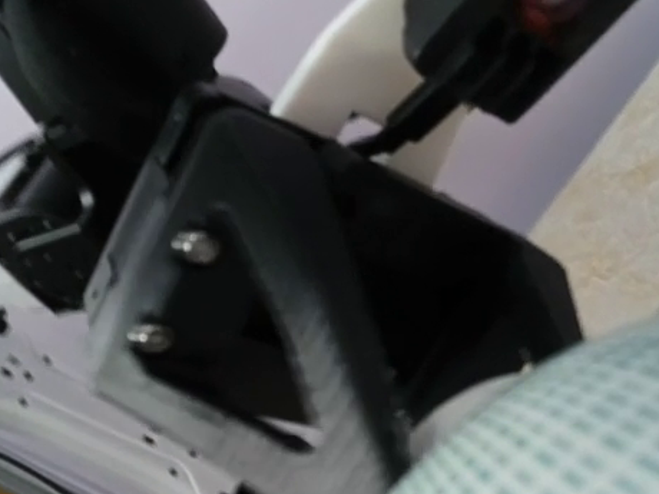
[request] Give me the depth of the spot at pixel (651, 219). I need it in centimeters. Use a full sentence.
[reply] The spot at pixel (651, 219) lies at roughly 51.0 centimeters from the camera.
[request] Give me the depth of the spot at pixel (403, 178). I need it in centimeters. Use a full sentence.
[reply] The spot at pixel (403, 178) lies at roughly 16.7 centimeters from the camera.
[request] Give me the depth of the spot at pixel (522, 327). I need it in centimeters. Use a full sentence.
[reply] The spot at pixel (522, 327) lies at roughly 17.3 centimeters from the camera.
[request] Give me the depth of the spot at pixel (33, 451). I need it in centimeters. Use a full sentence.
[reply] The spot at pixel (33, 451) lies at roughly 68.9 centimeters from the camera.
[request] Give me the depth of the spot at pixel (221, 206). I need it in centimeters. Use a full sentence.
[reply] The spot at pixel (221, 206) lies at roughly 12.6 centimeters from the camera.
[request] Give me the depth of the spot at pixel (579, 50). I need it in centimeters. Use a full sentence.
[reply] The spot at pixel (579, 50) lies at roughly 15.8 centimeters from the camera.
